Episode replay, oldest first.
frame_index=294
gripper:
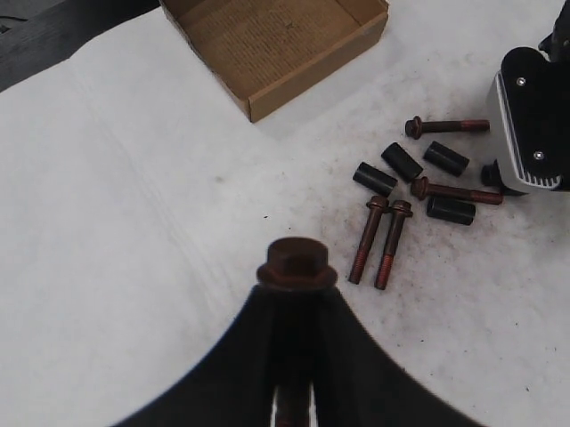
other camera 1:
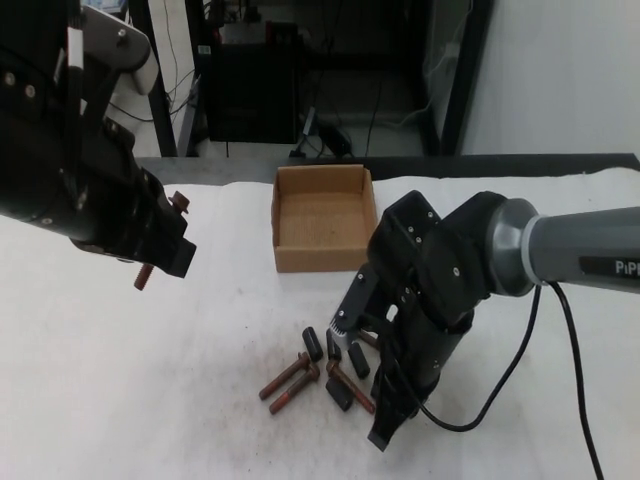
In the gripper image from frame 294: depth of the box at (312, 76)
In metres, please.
0.395 m.
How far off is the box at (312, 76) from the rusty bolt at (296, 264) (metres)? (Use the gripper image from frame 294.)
0.313 m.
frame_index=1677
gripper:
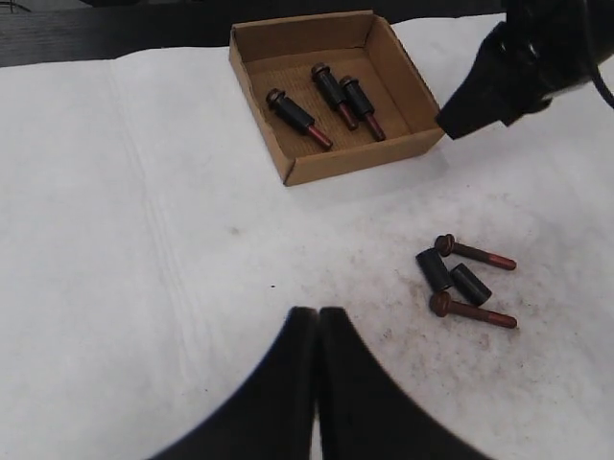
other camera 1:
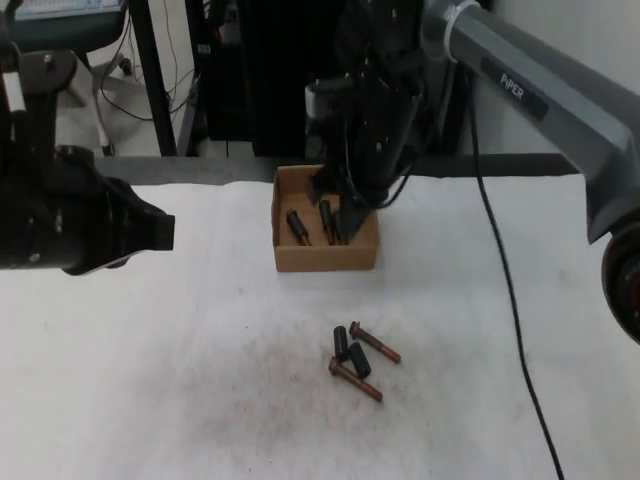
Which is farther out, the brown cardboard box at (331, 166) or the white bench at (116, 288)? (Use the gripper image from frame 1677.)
The brown cardboard box.
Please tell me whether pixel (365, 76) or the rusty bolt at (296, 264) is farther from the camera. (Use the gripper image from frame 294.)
Pixel (365, 76).
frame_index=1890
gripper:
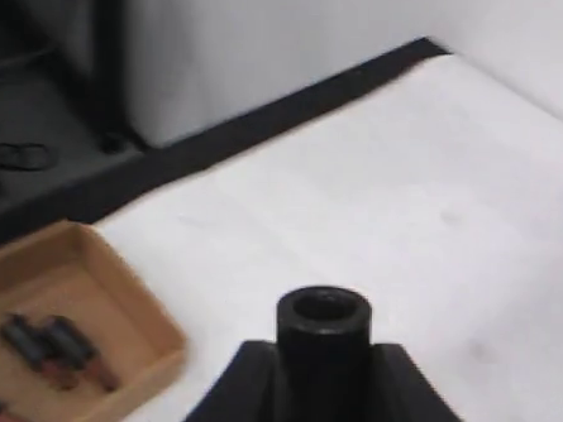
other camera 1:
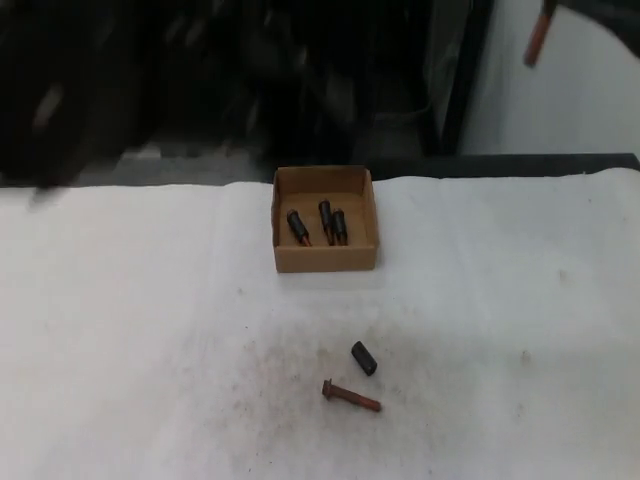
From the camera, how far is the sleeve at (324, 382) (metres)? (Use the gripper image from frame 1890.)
0.108 m.
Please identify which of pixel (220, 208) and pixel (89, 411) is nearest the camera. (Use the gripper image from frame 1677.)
Pixel (89, 411).
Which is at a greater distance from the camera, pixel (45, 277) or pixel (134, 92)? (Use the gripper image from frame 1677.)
Pixel (134, 92).
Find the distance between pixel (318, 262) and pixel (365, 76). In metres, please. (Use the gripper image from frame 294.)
0.339 m.
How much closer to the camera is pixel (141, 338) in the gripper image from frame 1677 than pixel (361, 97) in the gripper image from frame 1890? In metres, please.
0.483 m.
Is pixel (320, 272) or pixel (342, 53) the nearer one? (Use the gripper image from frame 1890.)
Pixel (320, 272).
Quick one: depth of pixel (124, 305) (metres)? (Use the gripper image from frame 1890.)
0.497 m.
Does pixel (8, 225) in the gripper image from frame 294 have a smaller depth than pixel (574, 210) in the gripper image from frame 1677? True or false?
True.
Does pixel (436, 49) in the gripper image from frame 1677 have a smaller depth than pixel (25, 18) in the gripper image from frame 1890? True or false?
True.
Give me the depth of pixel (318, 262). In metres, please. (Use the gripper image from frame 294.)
0.108 m.
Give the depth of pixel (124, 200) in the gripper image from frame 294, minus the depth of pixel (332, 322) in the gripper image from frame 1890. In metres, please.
0.266 m.
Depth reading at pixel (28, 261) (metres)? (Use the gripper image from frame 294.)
0.359 m.
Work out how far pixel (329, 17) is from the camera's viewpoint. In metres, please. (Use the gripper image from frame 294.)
0.436 m.
